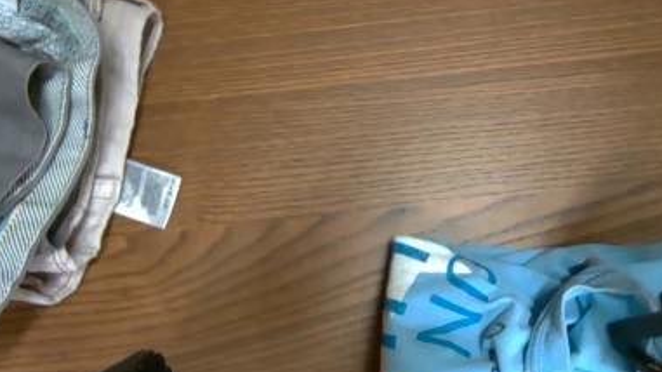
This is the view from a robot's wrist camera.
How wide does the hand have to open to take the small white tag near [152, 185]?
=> 3.7 centimeters.
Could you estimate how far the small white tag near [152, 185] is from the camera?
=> 37.7 centimeters.
